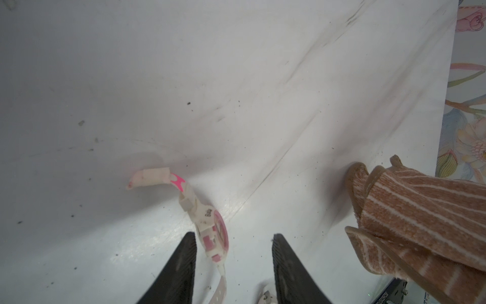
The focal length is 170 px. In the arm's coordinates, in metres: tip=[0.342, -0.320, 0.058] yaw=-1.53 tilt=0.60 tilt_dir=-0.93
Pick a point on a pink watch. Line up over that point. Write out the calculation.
Pink watch: pixel (214, 236)
Where the gripper would land: (213, 210)
Gap right in the image ≈ -0.009 m
Gap up in the image ≈ -0.002 m
Image right, in the arm's axes = (cos(yaw), sin(yaw)) = (cos(-1.53), sin(-1.53)) = (0.041, -0.999)
Image up, in the arm's axes = (-sin(yaw), cos(yaw)) = (0.999, 0.041)
Move = gap right × image right + gap up × image up = -0.009 × (0.041, -0.999) + (-0.002) × (0.999, 0.041) = (-0.002, 0.009) m
New position = tip + move = (0.342, -0.320) + (-0.002, 0.009) = (0.340, -0.311) m
Distance to move = √((-0.002)² + 0.009²) = 0.009 m
Already lined up (within 0.02 m)? 0.009 < 0.02, so yes
